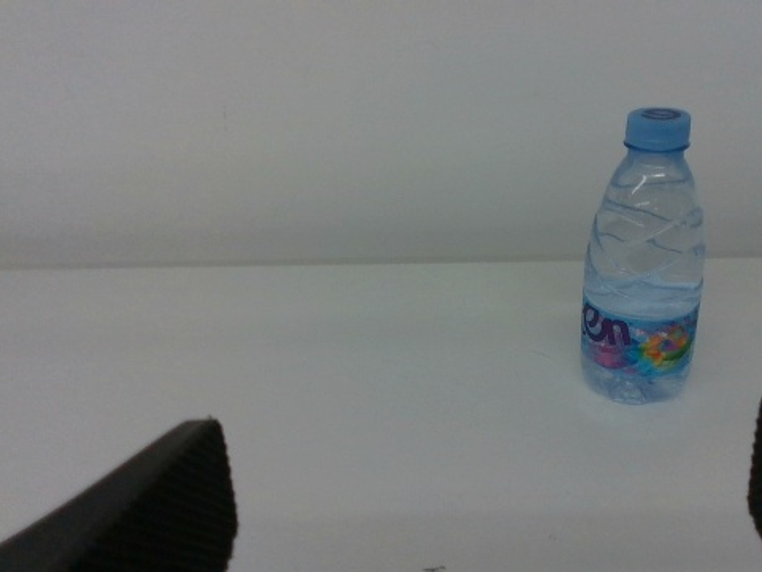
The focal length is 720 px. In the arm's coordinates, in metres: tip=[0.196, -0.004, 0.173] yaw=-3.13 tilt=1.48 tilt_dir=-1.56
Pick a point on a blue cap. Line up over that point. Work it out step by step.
Blue cap: pixel (659, 126)
Spot straight below the gripper: below the picture
Offset right in the picture: about 0.088 m
Offset up in the picture: about 0.263 m
Picture right, in the arm's axes = (cos(yaw), sin(yaw)) = (cos(-3.13), sin(-3.13)) = (-1.000, -0.012)
Picture up, in the arm's axes = (-sin(yaw), cos(yaw)) = (0.012, -1.000)
Move = offset right * picture right + offset up * picture up = 0.088 * (-1.000, -0.012) + 0.263 * (0.012, -1.000) = (-0.085, -0.264) m
Goal = tip + move = (0.196, -0.004) + (-0.085, -0.264) = (0.111, -0.268) m
Distance to move = sqrt((-0.085)^2 + (-0.264)^2) = 0.277 m
Lined up already (within 0.02 m)? 0.277 >= 0.02, so no
